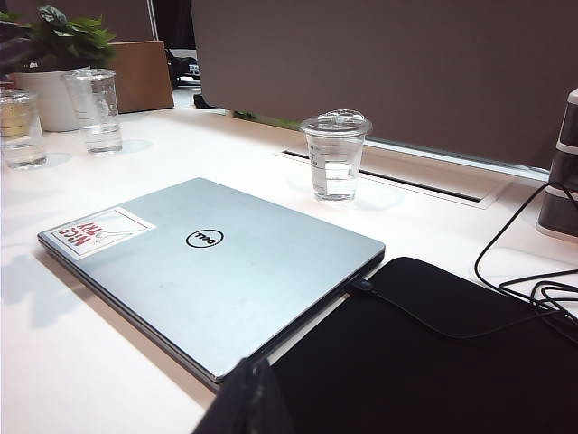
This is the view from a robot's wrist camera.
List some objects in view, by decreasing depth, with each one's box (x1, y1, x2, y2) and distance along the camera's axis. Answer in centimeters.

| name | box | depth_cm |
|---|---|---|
| brown box | [107, 41, 173, 113] | 111.3 |
| white plant pot | [14, 71, 79, 131] | 91.9 |
| green potted plant | [0, 5, 115, 131] | 91.9 |
| clear plastic cup | [63, 69, 122, 154] | 74.8 |
| clear plastic cup | [0, 90, 47, 169] | 69.7 |
| gray divider panel | [191, 0, 578, 168] | 62.0 |
| clear plastic cup | [300, 109, 372, 201] | 51.7 |
| silver laptop | [38, 178, 385, 390] | 38.4 |
| black cable | [351, 182, 578, 344] | 34.6 |
| black mouse pad | [273, 258, 578, 434] | 29.4 |

